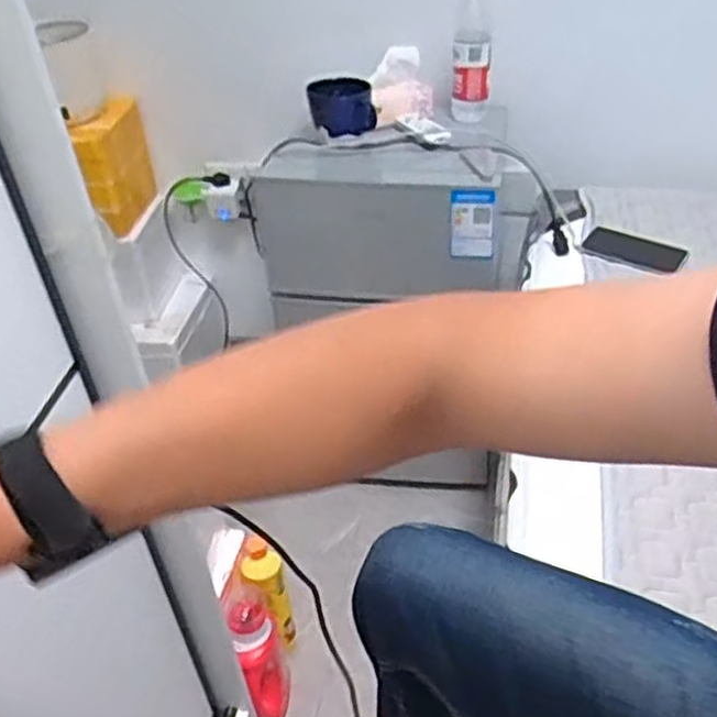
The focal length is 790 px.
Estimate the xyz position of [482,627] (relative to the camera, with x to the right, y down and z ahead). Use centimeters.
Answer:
(9.9, 21.6, 60.6)

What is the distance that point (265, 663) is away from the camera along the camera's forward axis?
1120mm

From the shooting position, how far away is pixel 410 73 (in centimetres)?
149.3

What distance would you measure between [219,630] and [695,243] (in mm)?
1012

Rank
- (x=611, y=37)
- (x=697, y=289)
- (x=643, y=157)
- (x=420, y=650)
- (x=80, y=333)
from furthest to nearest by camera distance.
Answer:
(x=643, y=157), (x=611, y=37), (x=80, y=333), (x=420, y=650), (x=697, y=289)

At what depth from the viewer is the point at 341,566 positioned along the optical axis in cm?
145.6

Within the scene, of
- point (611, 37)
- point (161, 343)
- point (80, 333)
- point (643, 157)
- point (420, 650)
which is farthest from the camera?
point (161, 343)

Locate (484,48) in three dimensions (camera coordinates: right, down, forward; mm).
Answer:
(220, -517, 1430)

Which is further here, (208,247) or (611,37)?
(208,247)

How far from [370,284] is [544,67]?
1.642ft

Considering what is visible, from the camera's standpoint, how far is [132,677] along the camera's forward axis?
92.7 centimetres

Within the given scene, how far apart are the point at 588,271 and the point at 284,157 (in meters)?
0.54

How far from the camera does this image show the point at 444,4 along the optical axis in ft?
4.90

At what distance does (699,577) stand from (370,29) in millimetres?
1229

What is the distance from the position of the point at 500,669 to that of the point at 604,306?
1.135 ft

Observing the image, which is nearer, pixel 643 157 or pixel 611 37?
pixel 611 37

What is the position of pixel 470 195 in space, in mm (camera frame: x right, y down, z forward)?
(174, -244, 1254)

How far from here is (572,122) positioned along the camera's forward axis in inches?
59.60

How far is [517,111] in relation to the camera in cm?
153.6

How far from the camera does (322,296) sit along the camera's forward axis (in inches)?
55.70

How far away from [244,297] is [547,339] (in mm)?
1605

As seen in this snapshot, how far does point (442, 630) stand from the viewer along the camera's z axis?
614 mm
